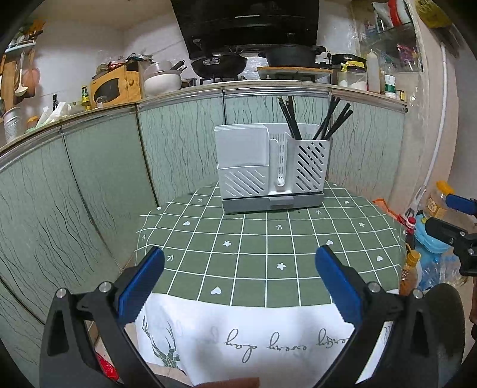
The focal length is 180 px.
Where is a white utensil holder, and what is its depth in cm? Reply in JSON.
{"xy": [261, 161], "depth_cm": 36.3}
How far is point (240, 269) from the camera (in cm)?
27.8
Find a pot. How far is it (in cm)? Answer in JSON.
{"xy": [280, 55], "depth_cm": 73.2}
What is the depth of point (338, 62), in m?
0.743
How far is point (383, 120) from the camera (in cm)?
58.6
